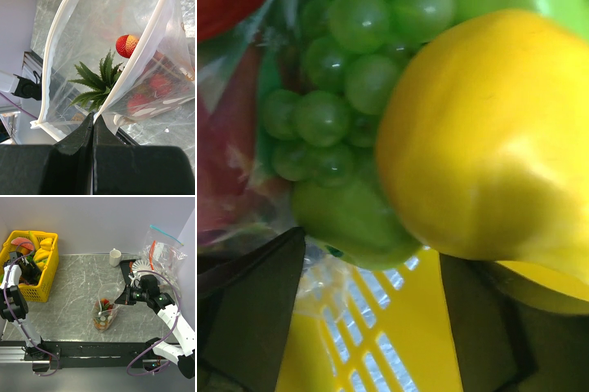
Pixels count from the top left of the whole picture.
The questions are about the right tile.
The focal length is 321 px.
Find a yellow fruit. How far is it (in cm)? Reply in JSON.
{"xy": [508, 139], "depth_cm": 7.6}
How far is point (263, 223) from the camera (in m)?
0.147
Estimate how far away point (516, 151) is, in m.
0.077
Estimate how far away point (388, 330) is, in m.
0.177
